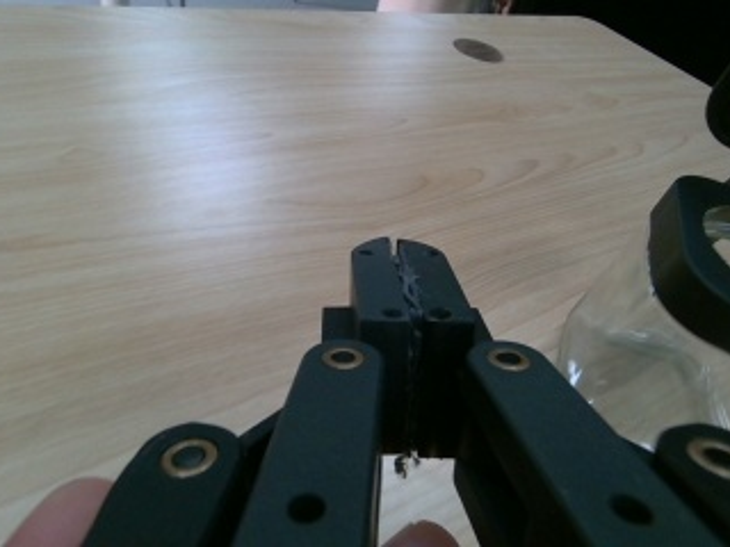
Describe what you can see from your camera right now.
My black gripper jaws are closed together in front of a table with a light wood-grain surface. A clear container with a black part at its top is on the right, and a dark round disc is set near the far edge of the table. Fingertips are partly visible along the bottom of the view.
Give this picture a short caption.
Black gripper over a wooden table
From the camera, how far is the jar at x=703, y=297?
13.5 cm
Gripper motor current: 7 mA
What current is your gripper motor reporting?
7 mA
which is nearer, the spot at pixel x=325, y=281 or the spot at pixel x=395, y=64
The spot at pixel x=325, y=281
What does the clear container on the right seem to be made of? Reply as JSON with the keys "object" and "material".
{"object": "clear container", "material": "glass or clear plastic"}
